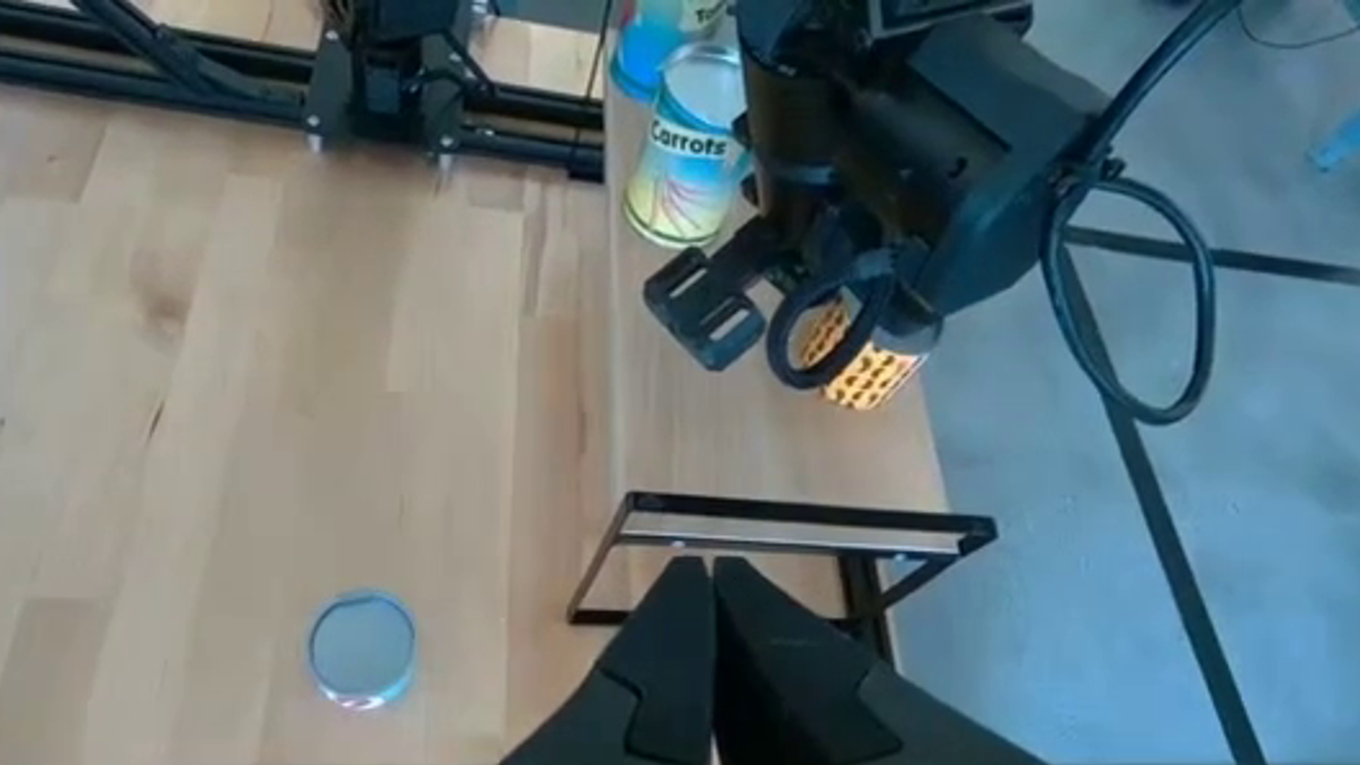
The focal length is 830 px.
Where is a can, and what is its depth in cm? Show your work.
Position in the image: (694, 158)
Endpoints: (666, 246), (728, 49)
Size in pixels = sqrt((728 - 666)^2 + (246 - 49)^2) = 207 px
Actual size: about 11.6 cm
Distance from the camera = focal length * actual size / size in pixels = 830 * 11.6 / 207 = 46.5 cm
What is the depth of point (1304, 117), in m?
2.820
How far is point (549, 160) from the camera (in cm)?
73.8
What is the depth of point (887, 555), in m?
0.454
